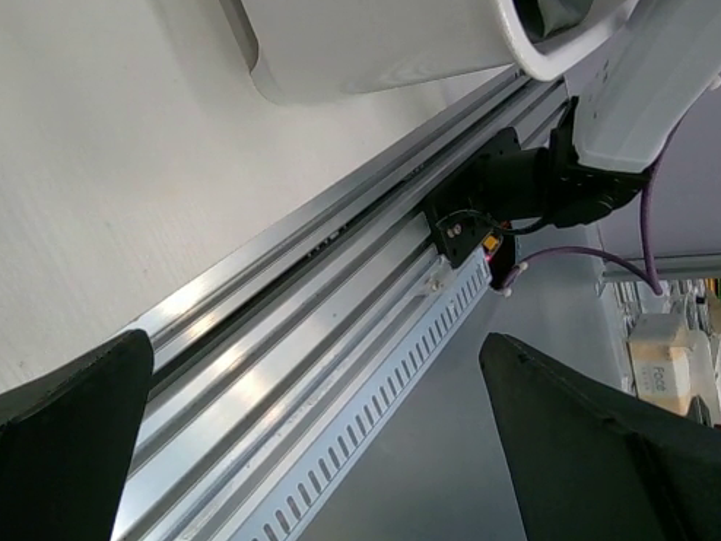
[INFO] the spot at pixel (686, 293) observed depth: 118.0 centimeters
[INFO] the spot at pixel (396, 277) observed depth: 44.4 centimeters
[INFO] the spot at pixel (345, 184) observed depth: 40.7 centimeters
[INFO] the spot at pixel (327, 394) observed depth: 37.4 centimeters
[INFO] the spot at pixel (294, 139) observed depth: 36.6 centimeters
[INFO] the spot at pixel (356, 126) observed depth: 41.8 centimeters
